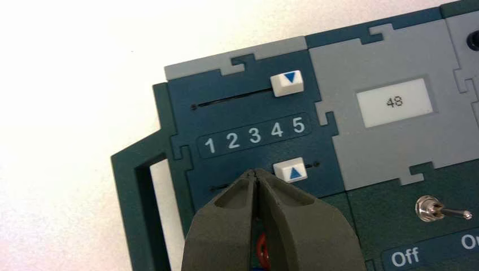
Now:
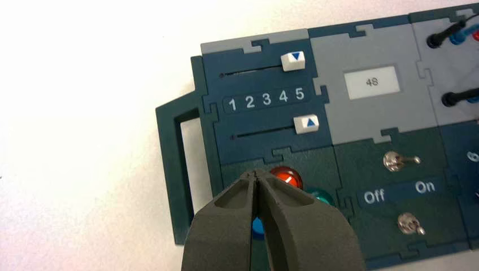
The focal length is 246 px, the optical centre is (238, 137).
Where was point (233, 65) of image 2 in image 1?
[208, 92]
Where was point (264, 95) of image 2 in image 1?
[251, 130]
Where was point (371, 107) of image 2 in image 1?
[395, 136]
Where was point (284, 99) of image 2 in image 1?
[279, 133]
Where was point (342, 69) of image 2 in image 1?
[354, 88]
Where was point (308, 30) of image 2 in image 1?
[306, 38]
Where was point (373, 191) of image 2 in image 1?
[404, 251]
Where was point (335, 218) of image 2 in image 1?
on the gripper
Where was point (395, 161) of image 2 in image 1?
[432, 209]
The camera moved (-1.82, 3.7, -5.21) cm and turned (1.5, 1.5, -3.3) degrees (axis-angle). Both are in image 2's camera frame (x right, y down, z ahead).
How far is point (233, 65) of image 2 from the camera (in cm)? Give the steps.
In image 1: (208, 92)
Lens distortion: small
With the camera's turn undone = (208, 92) rotated by (-1.5, -1.5, 3.3) degrees = (204, 97)
Parallax in y = 97 - 65 = 32 px
Pixels from centre = 97 - 137 = -40 px
Depth = (focal length · move down - pixels from centre · move ahead) / parallax = (246 · 3.7 - (-40) · (-5.21)) / 32 = (910.2 - 208.4) / 32 = 701.8 / 32 = 21.9 cm
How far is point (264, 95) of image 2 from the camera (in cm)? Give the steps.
In image 1: (251, 130)
Lens distortion: small
With the camera's turn undone = (251, 130) rotated by (-1.5, -1.5, 3.3) degrees = (245, 137)
Parallax in y = 137 - 95 = 42 px
Pixels from centre = 137 - 137 = 0 px
Depth = (focal length · move down - pixels from centre · move ahead) / parallax = (246 · 3.7 - 0 · (-5.21)) / 42 = (910.2 - 0) / 42 = 910.2 / 42 = 21.7 cm
